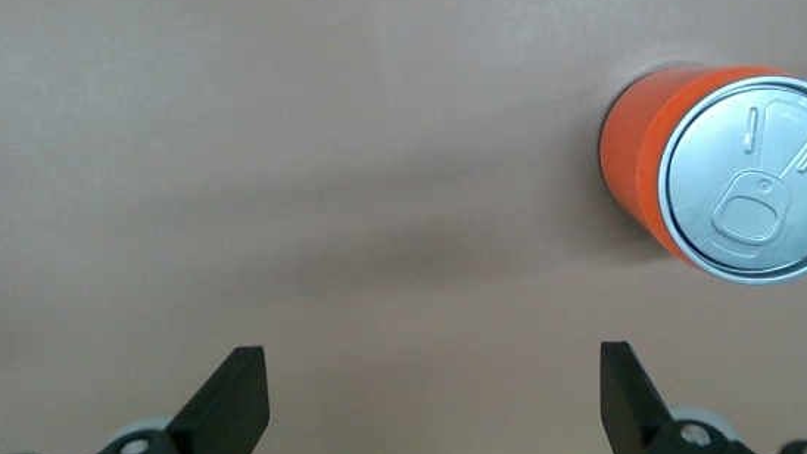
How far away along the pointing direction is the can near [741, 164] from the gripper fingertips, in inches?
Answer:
11.0 in
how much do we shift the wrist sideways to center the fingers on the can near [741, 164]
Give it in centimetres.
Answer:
Right 22.4 cm
